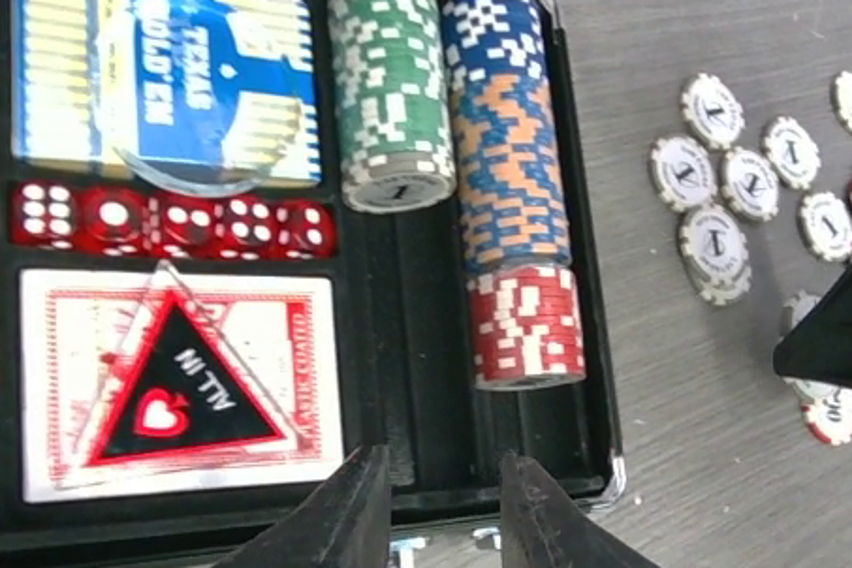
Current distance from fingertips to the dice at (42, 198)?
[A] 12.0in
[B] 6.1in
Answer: B
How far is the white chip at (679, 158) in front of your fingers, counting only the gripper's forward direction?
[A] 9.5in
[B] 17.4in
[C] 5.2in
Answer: A
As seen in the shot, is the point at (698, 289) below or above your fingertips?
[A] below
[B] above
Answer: B
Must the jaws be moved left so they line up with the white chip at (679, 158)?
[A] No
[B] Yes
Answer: A
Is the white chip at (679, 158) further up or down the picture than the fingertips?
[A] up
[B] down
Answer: A
